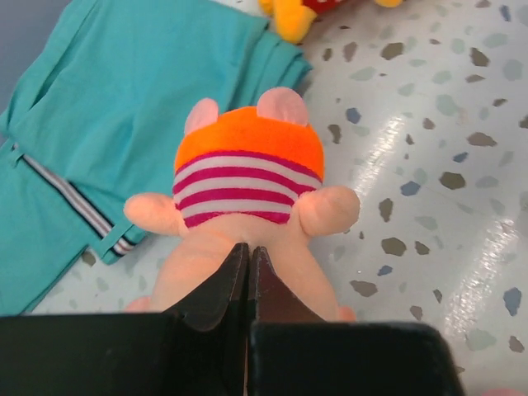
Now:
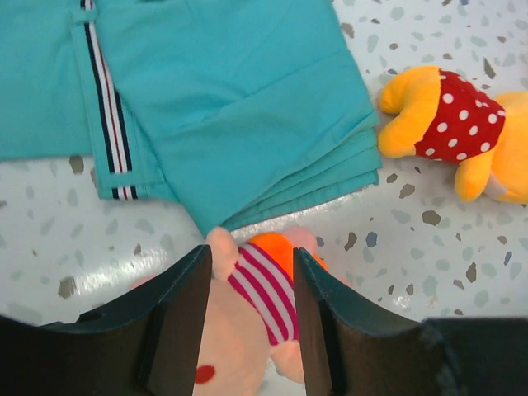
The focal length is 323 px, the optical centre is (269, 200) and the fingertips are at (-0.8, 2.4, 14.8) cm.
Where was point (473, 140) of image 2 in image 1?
out of view
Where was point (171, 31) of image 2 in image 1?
[68, 108]
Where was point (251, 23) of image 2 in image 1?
[116, 49]
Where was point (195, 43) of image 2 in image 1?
[91, 101]
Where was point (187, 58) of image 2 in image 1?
[94, 117]
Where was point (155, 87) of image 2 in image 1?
[86, 153]
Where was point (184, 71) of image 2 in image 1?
[100, 126]
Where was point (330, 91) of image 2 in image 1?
[206, 36]
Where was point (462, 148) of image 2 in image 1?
out of view
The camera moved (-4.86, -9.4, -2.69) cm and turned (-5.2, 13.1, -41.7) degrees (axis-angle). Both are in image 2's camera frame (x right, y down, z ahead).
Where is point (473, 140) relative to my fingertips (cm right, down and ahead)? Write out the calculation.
In image 1: out of view, so can't triangulate
Depth by eye ~ 28.3 cm
Right of the camera ~ 18.1 cm
Down from the camera ~ -5.3 cm
Offset = (right, down, depth) - fingertips = (18.1, -5.3, 28.3) - (-0.8, 2.4, 14.8) = (18.9, -7.7, 13.5) cm
Is that point where the fingertips would close? no
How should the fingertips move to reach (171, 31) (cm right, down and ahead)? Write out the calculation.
In image 1: (68, 108)
Lens distortion: small
With the camera's turn undone = (68, 108) rotated by (5.2, -13.1, 41.7) degrees = (98, -105)
Shift in y = -105 - 31 = -136 px
Pixels from centre = -105 - 200 = -305 px
Depth = (focal length * move down - pixels from centre * move ahead) / shift = (323 * (-9.4) - (-305) * (-2.69)) / (-136) = (-3036.2 - 820.45) / (-136) = -3856.65 / (-136) = 28.4 cm
Right of the camera ~ -8.7 cm
Down from the camera ~ -15.0 cm
Offset = (right, down, depth) - fingertips = (-8.7, -15.0, 28.4) - (-0.8, 2.4, 14.8) = (-7.9, -17.4, 13.6) cm
Is that point where the fingertips would close? no
